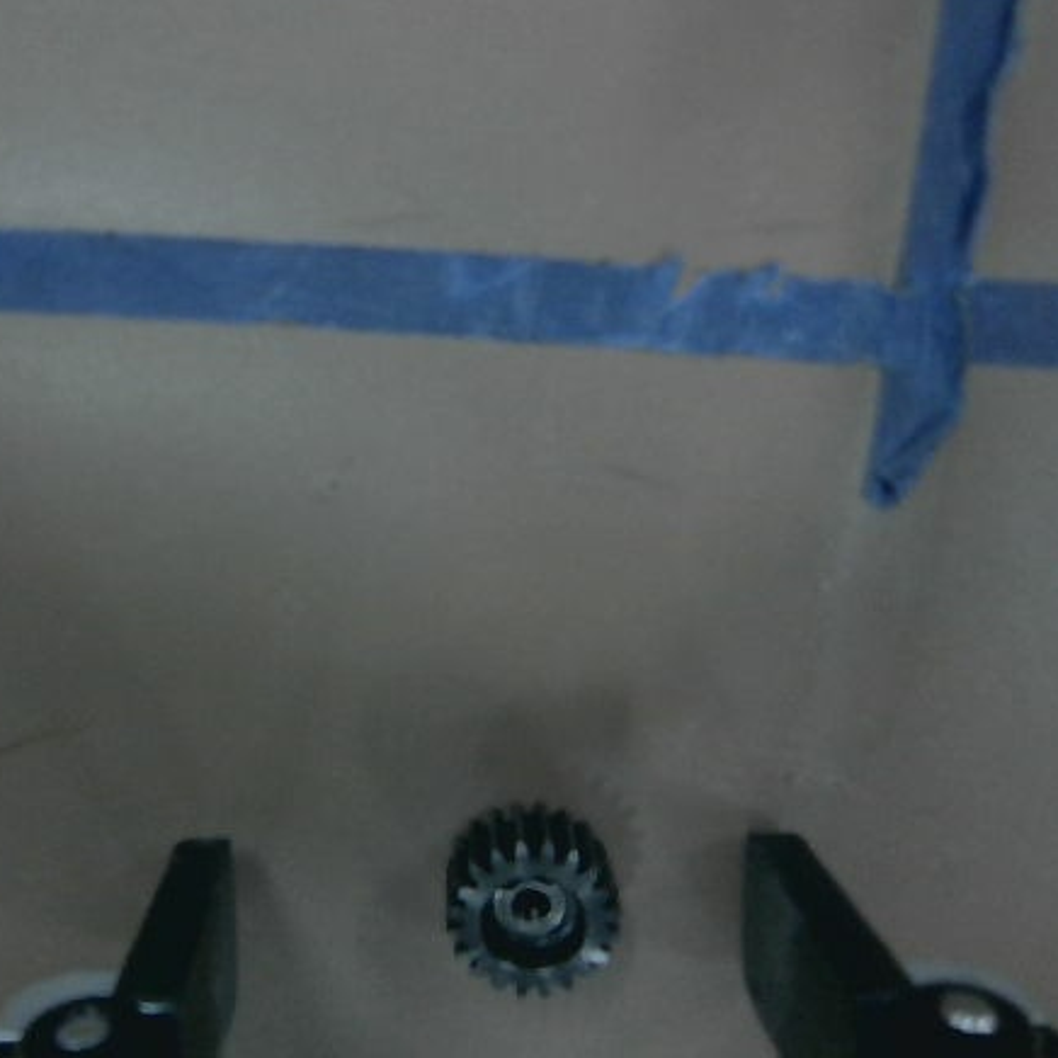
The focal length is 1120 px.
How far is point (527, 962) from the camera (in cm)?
14.4
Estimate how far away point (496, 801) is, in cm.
14.8
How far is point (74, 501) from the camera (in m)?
0.142
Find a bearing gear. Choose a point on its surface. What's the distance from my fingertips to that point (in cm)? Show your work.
Where the fingertips would meet: pixel (484, 882), depth ≈ 16.0 cm
Bearing gear: pixel (527, 882), depth ≈ 14.2 cm
Forward = object depth - fingertip depth = 14.2 - 16.0 = -1.8 cm
Right of the fingertips ≈ 0.4 cm
Down from the fingertips ≈ -0.7 cm
Total distance = sqrt(forward^2 + right^2 + down^2) = sqrt((-1.8)^2 + 0.4^2 + (-0.7)^2) = 2.0 cm
